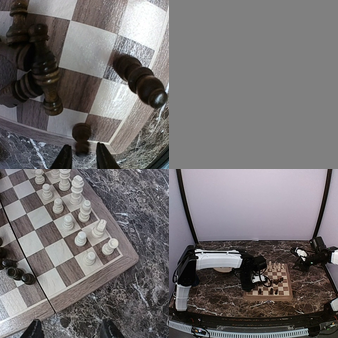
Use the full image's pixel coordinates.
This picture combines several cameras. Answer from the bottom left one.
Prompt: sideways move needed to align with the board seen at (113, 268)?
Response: 5.8cm to the right

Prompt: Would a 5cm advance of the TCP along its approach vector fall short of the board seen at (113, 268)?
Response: yep

